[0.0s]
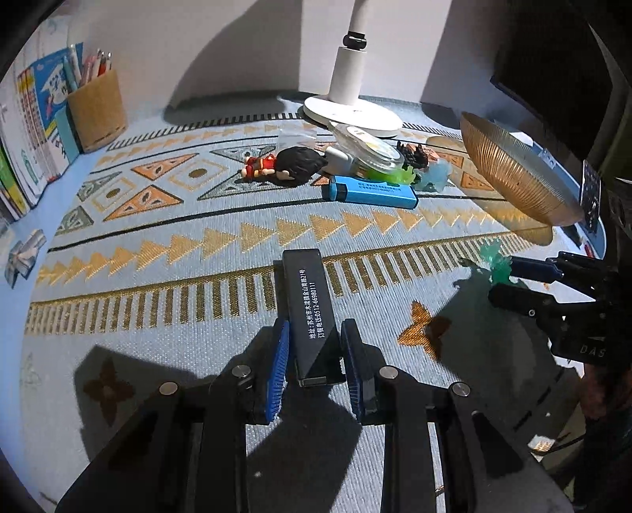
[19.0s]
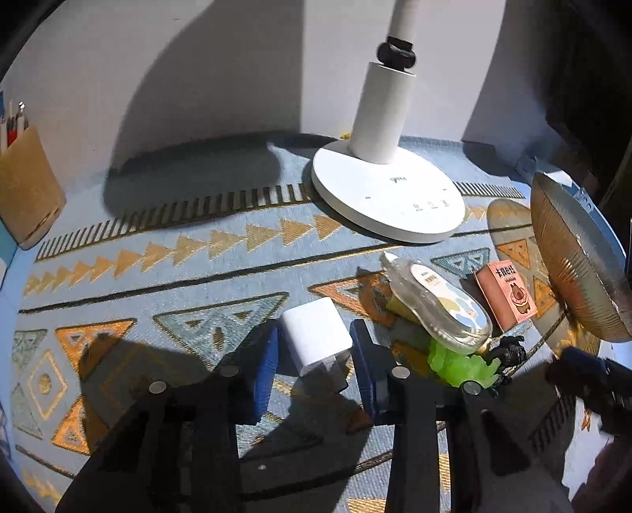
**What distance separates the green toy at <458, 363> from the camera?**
Roughly 10.4 centimetres

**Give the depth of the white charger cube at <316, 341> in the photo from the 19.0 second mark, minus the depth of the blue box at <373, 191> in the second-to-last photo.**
-9.6 centimetres

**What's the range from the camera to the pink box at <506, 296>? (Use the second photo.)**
Roughly 13.6 centimetres

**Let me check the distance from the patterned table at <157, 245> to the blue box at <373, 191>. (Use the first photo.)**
Roughly 17.8 centimetres

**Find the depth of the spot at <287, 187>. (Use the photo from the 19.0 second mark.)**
Roughly 20.7 centimetres

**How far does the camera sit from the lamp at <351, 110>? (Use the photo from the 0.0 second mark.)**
Roughly 31.4 centimetres

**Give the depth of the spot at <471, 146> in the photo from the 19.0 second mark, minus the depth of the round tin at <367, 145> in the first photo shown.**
13.2 centimetres

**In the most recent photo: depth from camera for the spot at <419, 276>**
Roughly 12.4 centimetres

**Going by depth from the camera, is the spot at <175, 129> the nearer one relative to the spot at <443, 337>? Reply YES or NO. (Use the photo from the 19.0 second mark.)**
NO

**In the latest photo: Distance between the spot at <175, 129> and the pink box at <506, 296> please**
Roughly 34.6 centimetres

